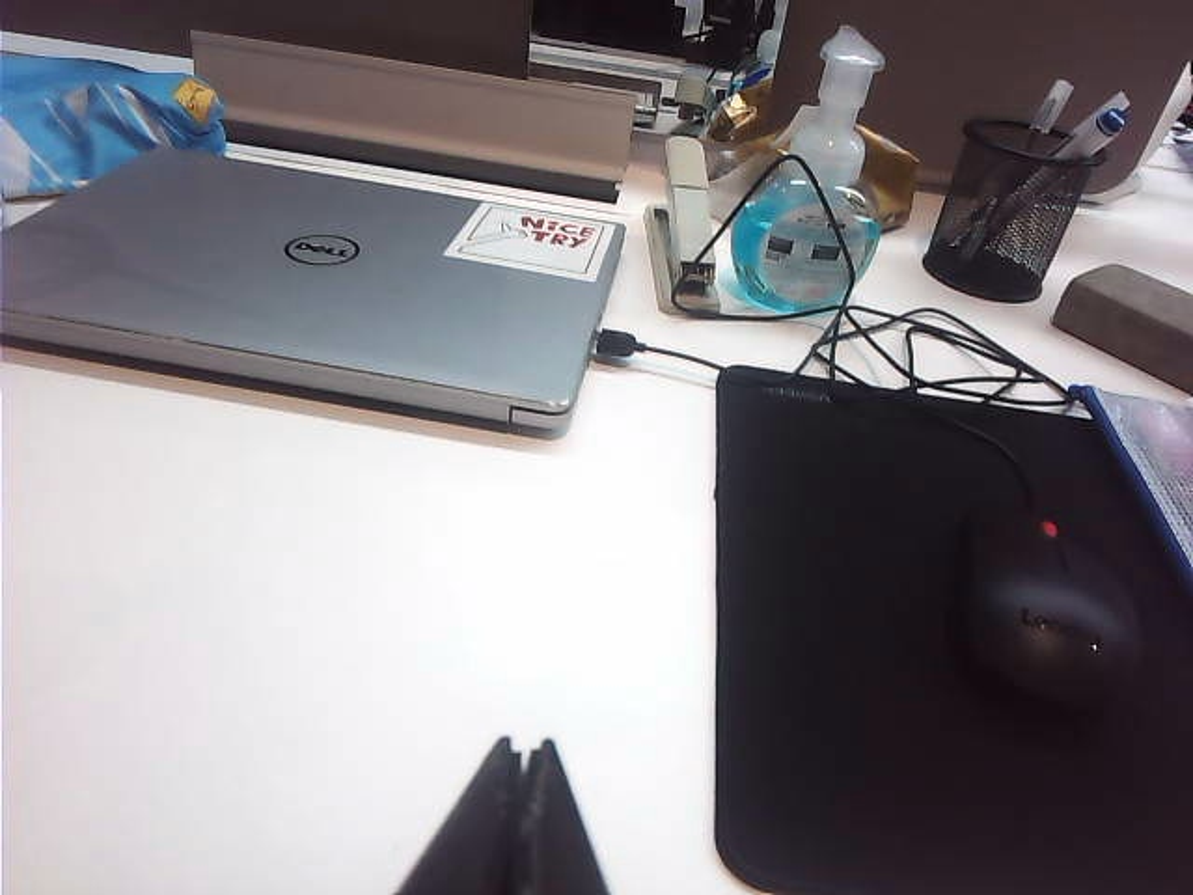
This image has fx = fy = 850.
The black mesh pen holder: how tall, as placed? It stands 94 mm high.
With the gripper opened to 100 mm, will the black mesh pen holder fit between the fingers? Yes.
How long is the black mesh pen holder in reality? My estimate is 112 mm.
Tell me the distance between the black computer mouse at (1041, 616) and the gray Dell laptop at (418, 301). I'd say 321 mm.
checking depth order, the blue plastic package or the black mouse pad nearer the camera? The black mouse pad, by the look of it.
